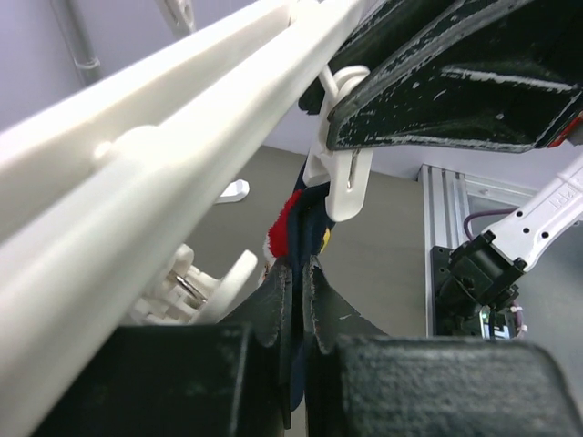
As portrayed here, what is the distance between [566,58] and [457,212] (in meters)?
0.62

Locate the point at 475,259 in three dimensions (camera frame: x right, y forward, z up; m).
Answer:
(0.225, 0.442, -0.051)

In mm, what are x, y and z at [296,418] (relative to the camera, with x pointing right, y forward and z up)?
(0, 427, -241)

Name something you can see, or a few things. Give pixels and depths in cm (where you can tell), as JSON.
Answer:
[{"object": "hanger", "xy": [174, 155]}, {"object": "dark sock", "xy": [305, 232], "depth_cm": 14.0}]

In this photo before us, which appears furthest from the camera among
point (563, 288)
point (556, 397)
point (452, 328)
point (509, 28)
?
point (563, 288)

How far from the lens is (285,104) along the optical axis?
0.09 m

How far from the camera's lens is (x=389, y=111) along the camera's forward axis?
0.10 meters

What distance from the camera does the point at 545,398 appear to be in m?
0.03

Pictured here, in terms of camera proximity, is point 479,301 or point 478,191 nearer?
point 479,301

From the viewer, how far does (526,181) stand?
2.404 feet

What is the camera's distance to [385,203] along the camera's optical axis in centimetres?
67.3

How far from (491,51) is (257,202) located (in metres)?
0.55

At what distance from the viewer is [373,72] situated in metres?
0.10

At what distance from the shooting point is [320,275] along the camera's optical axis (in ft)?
0.40

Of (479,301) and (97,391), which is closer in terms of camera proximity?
(97,391)

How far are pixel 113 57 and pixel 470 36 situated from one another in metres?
0.78

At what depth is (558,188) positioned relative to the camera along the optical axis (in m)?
0.40
